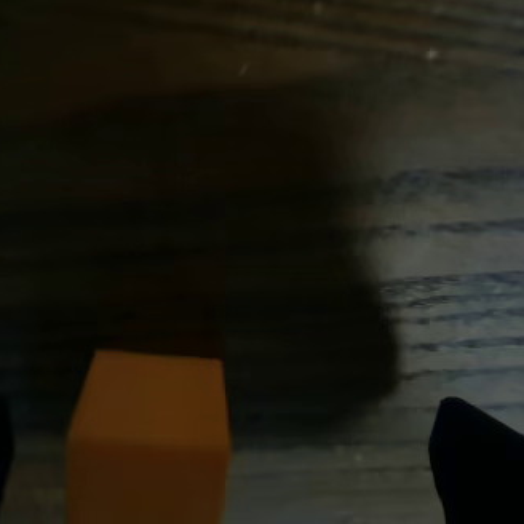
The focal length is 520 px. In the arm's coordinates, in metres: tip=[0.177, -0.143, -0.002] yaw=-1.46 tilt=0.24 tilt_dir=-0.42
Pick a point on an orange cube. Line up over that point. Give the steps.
Orange cube: pixel (147, 436)
Going straight down, the gripper lands at: (215, 429)
Offset right in the picture ~ -0.011 m
Offset up in the picture ~ 0.011 m
Picture right, in the arm's axes = (cos(yaw), sin(yaw)) = (cos(-1.46), sin(-1.46)) = (0.111, -0.994)
Picture up, in the arm's axes = (-sin(yaw), cos(yaw)) = (0.994, 0.111)
Move = offset right * picture right + offset up * picture up = -0.011 * (0.111, -0.994) + 0.011 * (0.994, 0.111) = (0.010, 0.012) m
Target = tip + move = (0.177, -0.143) + (0.010, 0.012) = (0.187, -0.131) m
Length of the move = sqrt(0.010**2 + 0.012**2) = 0.016 m
Already lined up (within 0.02 m)? 0.016 < 0.02, so yes
